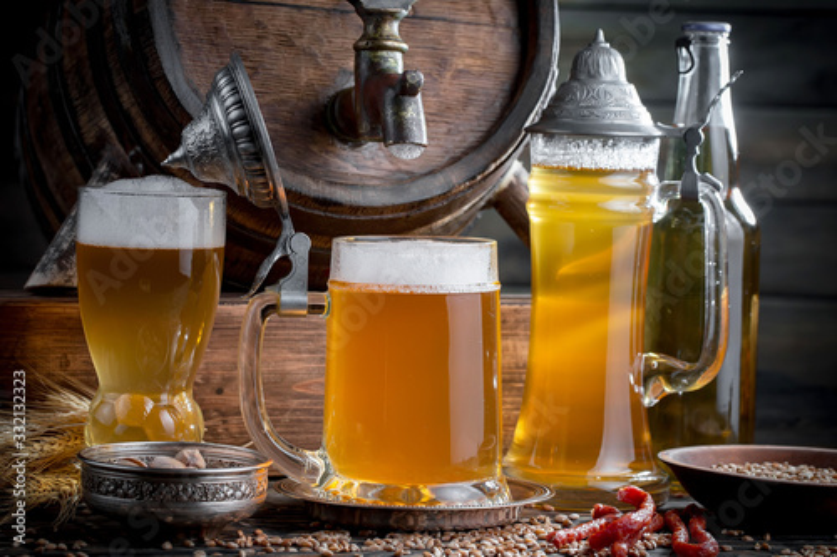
I'm about to grab the beer stein at x=601, y=291. How wide is it? In cm, please. Tell me briefly.
11.1 cm
Determine the physical width of the glass bottle. In cm, please. Answer in a sentence.
My estimate is 6.6 cm.
How long is the glass bottle, as best you can tell? In cm, please. Tell me briefly.
About 26.8 cm.
